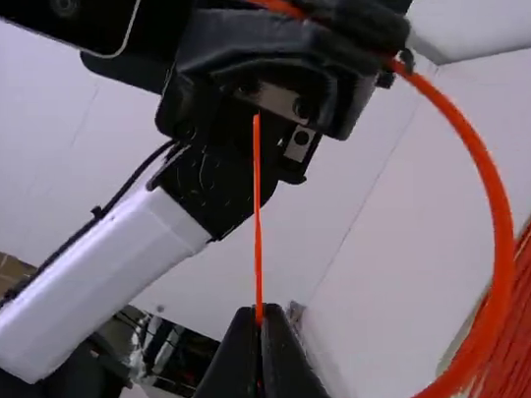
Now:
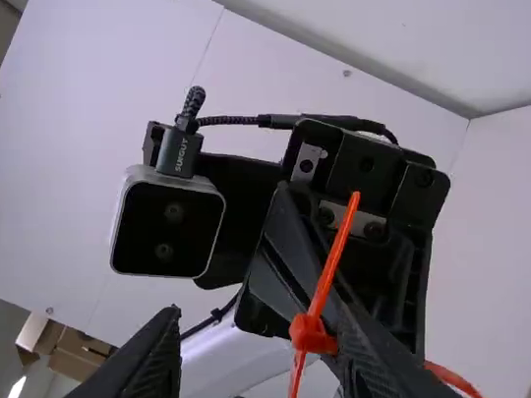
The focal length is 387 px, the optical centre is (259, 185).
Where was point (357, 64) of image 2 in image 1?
out of view
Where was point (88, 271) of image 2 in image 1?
[21, 195]
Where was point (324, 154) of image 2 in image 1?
moved
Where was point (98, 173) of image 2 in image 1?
[34, 86]
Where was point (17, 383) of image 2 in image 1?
out of view
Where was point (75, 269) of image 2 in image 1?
[6, 192]
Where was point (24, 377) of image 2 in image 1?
out of view
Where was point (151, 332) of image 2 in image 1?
on the gripper
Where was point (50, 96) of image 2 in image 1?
out of view
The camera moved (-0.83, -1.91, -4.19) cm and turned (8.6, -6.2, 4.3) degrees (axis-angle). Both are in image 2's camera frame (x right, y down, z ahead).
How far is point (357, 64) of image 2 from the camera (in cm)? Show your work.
Same point in image 1: out of view, so can't triangulate
Estimated depth ≈ 87.5 cm
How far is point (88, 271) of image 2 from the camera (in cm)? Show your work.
Same point in image 1: (21, 195)
Lens distortion: small
Without the rotation = (21, 195) rotated by (-8.6, 6.2, -4.3) degrees = (75, 267)
Parallax in x = 75 - 88 = -13 px
Pixels from centre = 75 - 259 = -184 px
Depth = (focal length * move right - pixels from centre * move ahead) / parallax = (387 * (-0.83) - (-184) * (-4.19)) / (-13) = (-321.21 - 770.96) / (-13) = -1092.17 / (-13) = 84.0 cm
